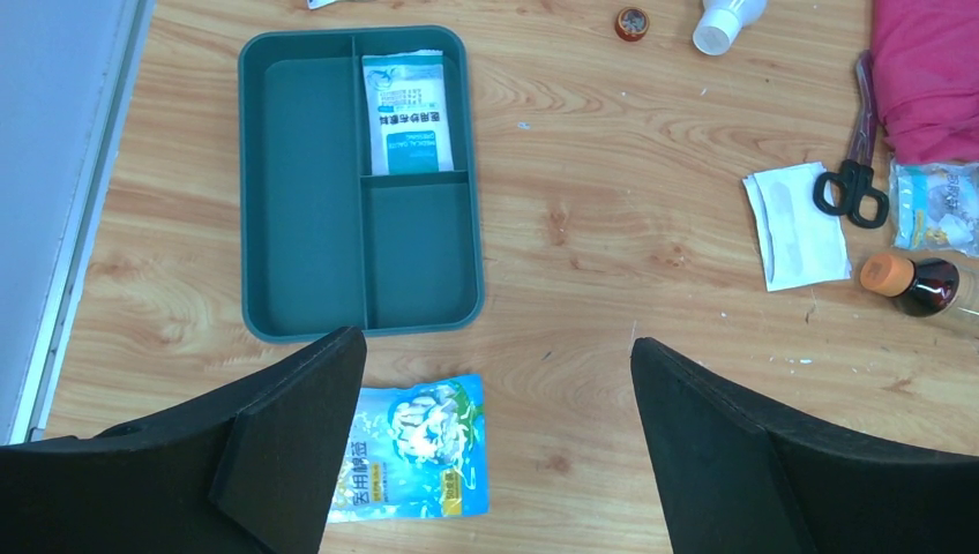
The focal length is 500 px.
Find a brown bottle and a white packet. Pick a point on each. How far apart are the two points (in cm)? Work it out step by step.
Brown bottle: at (933, 287), depth ≈ 33.6 cm
White packet: at (402, 75), depth ≈ 36.9 cm
Difference across the image ≈ 40.1 cm
Depth difference = 36.9 − 33.6 = 3.3 cm
Total distance = √(difference across the image² + depth difference²) = √(40.1² + 3.3²) = 40.2 cm
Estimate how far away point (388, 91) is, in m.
0.37
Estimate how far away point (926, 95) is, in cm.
36.0
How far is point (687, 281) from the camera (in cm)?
36.8
